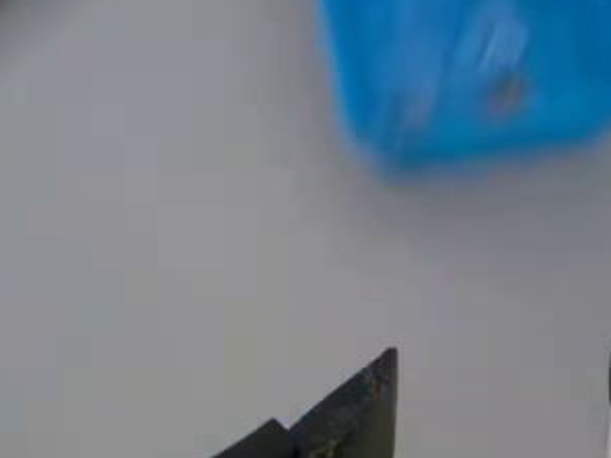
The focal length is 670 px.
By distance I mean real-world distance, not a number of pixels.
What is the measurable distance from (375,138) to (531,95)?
87mm

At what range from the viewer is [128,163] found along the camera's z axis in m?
0.274

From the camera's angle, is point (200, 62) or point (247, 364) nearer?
point (247, 364)

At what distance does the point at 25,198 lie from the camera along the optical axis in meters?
0.273

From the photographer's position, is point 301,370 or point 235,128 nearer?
point 301,370

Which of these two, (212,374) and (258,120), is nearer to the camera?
(212,374)

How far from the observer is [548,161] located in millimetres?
257

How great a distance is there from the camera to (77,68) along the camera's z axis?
0.290 m

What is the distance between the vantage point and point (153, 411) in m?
0.241

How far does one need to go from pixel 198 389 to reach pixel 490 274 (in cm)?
11.3

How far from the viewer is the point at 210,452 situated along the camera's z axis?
234 millimetres

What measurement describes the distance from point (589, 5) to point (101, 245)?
207mm

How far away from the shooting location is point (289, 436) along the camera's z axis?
72 millimetres

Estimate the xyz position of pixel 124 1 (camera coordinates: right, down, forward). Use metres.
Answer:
(-0.074, -0.095, 0.299)

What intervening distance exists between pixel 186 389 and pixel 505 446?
0.114 m

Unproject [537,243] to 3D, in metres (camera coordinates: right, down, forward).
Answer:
(0.089, 0.005, 0.246)

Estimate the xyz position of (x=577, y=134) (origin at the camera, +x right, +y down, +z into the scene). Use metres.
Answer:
(0.104, -0.036, 0.242)

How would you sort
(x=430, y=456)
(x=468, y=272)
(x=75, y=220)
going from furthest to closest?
1. (x=75, y=220)
2. (x=468, y=272)
3. (x=430, y=456)

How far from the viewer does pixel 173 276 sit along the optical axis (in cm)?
25.7

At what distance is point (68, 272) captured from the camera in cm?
26.1

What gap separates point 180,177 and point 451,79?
11.5cm

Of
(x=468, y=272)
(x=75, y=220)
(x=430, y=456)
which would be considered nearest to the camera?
(x=430, y=456)

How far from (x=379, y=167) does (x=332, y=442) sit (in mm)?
201
